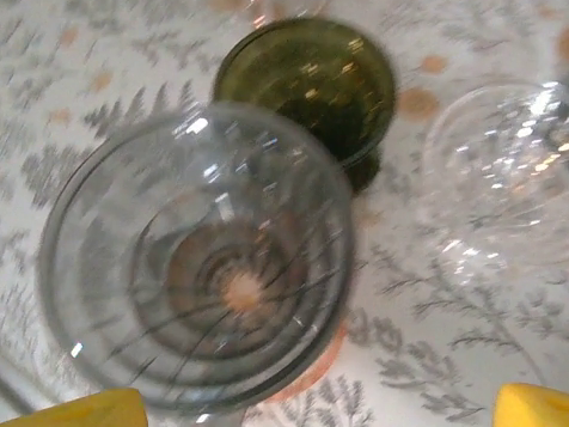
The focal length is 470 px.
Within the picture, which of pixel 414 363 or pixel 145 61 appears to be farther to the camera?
pixel 145 61

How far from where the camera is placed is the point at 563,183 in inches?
10.16

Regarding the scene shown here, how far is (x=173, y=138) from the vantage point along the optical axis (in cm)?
17.2

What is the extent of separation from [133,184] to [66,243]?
0.031 meters

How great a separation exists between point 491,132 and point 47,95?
339mm

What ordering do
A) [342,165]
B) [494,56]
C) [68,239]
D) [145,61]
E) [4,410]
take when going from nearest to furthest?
[68,239] < [342,165] < [4,410] < [494,56] < [145,61]

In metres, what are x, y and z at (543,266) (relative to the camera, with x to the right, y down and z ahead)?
(0.168, 0.034, 0.291)

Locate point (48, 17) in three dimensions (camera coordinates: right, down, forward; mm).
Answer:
(-203, -169, 419)

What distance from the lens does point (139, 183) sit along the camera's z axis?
0.177 meters

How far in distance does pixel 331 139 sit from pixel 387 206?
0.061 meters

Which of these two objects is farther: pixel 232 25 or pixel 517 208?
pixel 232 25

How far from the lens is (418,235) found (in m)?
0.313

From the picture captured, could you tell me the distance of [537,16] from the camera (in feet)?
1.190

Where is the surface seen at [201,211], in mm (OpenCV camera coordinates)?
(-33, -1, 190)

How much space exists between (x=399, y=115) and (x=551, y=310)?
0.171 m

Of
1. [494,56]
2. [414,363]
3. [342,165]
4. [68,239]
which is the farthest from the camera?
[494,56]

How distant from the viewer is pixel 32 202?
1.172ft

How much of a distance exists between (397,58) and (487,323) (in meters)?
0.210

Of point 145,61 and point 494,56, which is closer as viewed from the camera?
point 494,56

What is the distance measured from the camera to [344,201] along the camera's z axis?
15.4cm

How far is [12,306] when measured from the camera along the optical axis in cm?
33.0

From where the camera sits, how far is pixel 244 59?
0.933ft

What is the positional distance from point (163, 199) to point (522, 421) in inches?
5.65
